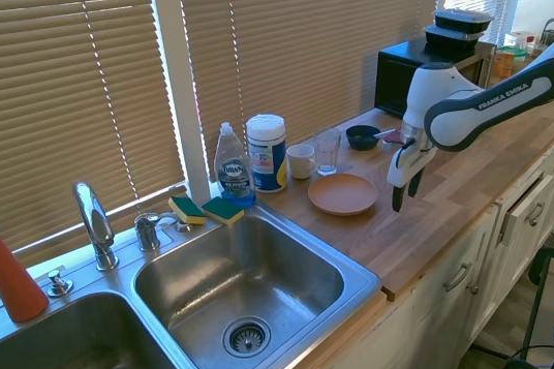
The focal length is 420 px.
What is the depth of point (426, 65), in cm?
85.4
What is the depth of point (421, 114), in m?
0.87
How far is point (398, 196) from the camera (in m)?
0.97
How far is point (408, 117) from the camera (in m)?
0.90
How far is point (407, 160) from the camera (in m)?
0.88
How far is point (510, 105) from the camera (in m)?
0.70
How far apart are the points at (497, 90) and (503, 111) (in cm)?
3.7
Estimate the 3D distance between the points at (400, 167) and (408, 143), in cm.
5.7
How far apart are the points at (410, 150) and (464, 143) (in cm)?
15.7
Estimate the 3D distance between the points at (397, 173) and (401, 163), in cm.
2.3
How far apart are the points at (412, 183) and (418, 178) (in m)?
0.02
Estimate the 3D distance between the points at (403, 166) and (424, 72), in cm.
19.7
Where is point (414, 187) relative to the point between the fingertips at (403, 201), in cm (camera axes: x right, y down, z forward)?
3.2, -3.3, 1.3
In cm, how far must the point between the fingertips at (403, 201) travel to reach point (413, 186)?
4.8
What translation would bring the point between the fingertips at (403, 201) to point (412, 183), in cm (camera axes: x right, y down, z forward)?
2.6, -4.3, 1.2
